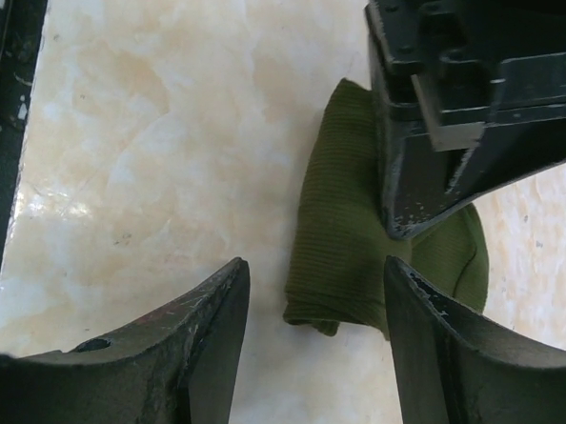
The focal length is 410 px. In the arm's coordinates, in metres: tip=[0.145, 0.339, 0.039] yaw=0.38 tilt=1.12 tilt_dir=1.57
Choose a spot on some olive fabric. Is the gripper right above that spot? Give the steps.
Olive fabric: pixel (343, 243)
Going straight down, the gripper lands at: (297, 266)
Error right in the image ≈ 0.012 m
Error up in the image ≈ 0.009 m
Image right, in the arm's axes = (cos(yaw), sin(yaw)) = (cos(0.38), sin(0.38)) = (0.929, 0.371)
Image up, in the arm's axes = (-sin(yaw), cos(yaw)) = (-0.371, 0.929)
Move = error right × image right + error up × image up = 0.012 × (0.929, 0.371) + 0.009 × (-0.371, 0.929) = (0.008, 0.013) m
Target = tip + move = (0.145, 0.339) + (0.008, 0.013) = (0.153, 0.352) m
Distance to move = √(0.008² + 0.013²) = 0.015 m
Lined up (within 0.02 m)? 0.015 < 0.02, so yes
